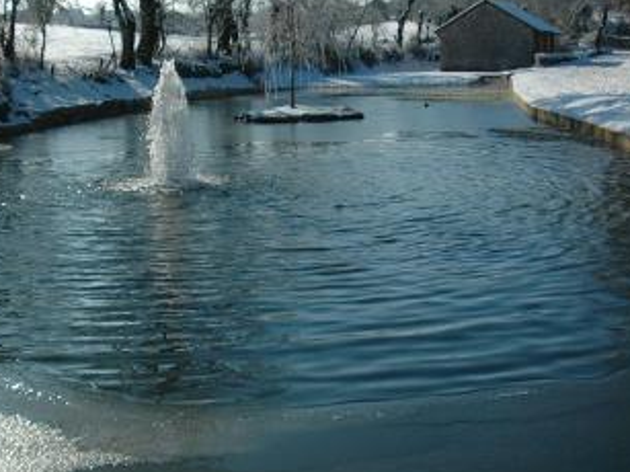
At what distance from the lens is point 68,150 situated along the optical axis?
21194 millimetres

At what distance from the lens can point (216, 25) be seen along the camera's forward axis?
70.5 meters

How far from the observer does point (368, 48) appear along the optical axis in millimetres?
78339

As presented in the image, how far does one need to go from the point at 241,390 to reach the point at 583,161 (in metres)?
13.1

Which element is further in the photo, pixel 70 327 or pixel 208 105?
pixel 208 105

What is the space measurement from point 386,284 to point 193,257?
2109mm

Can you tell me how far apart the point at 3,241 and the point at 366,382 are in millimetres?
5843

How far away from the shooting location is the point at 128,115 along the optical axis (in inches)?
1311

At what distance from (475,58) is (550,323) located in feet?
233

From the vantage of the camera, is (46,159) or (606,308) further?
(46,159)

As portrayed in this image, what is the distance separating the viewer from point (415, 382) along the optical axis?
621 centimetres

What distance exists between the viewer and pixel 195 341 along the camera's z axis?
7.06 meters

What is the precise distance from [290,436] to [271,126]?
22456mm

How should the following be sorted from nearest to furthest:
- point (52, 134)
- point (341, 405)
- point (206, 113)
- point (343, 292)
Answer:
1. point (341, 405)
2. point (343, 292)
3. point (52, 134)
4. point (206, 113)

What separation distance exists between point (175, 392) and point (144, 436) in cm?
69

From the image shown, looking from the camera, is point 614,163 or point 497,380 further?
point 614,163

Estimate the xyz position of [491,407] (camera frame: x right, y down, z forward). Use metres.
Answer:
(0.97, 0.94, 5.80)

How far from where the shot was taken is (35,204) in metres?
13.4

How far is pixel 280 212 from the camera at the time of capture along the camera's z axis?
1249 centimetres

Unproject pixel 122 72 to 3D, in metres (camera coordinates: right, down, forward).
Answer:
(-7.65, -6.47, 41.08)

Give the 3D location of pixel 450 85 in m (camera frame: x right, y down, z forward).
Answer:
(6.93, -7.75, 54.05)

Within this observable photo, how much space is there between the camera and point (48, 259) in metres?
9.78

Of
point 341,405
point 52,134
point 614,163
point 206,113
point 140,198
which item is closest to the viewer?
point 341,405
